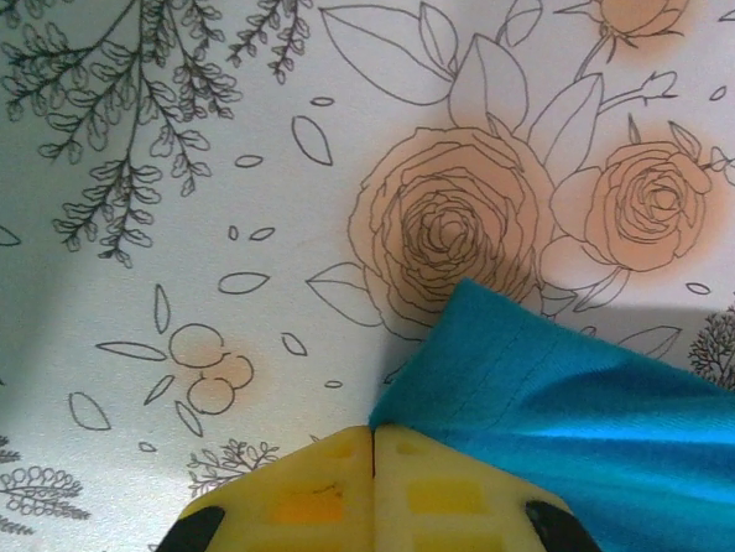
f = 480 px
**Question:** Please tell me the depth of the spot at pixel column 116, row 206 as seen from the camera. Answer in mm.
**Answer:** 80mm

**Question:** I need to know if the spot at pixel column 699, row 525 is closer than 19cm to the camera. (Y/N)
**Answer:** Y

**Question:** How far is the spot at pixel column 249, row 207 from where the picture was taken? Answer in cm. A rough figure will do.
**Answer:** 8cm

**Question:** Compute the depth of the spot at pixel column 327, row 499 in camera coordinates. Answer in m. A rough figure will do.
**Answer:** 0.07m

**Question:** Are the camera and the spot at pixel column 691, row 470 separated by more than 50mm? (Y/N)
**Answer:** Y

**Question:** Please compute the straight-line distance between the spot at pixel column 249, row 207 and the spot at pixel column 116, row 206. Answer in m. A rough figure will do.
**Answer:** 0.02m

